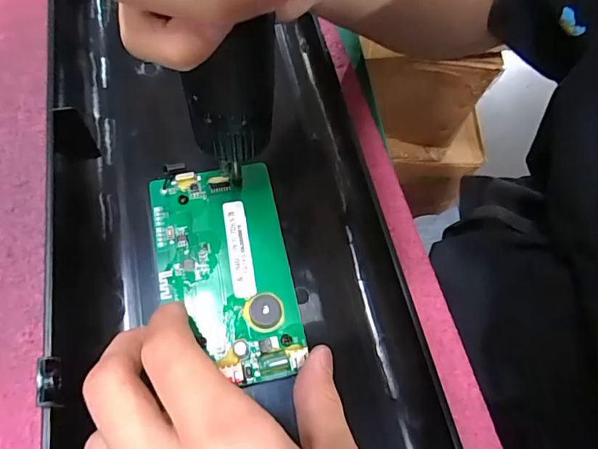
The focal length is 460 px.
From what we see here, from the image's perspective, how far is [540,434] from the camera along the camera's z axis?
0.924ft

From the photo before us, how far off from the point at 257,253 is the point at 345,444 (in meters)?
0.095

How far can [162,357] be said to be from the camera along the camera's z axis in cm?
14.4

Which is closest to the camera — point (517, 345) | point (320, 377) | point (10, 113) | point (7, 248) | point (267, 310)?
point (320, 377)

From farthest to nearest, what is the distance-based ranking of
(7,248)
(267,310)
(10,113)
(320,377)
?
1. (10,113)
2. (7,248)
3. (267,310)
4. (320,377)

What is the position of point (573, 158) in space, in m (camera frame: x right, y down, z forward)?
(0.181, -0.044, 0.301)

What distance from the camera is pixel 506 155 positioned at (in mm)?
880

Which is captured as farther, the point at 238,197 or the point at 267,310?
the point at 238,197

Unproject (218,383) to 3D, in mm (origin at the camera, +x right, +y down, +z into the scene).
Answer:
(-24, 47, 137)

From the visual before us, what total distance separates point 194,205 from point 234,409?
122 millimetres

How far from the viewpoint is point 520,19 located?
0.947 feet

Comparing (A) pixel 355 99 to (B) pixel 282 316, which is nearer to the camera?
(B) pixel 282 316

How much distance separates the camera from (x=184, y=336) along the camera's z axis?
15.1cm

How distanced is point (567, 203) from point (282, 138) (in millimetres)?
202

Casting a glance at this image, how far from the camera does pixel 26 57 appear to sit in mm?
271

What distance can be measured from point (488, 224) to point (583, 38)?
0.555 feet

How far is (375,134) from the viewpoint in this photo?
0.863 ft

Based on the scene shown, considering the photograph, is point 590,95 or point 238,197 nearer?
point 238,197

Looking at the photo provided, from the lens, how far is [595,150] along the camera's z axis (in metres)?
0.287

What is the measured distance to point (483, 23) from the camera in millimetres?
311

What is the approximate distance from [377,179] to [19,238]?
0.607 feet

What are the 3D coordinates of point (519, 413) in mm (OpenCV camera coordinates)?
(143, 123, 297)

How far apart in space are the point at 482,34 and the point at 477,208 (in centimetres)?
15.6
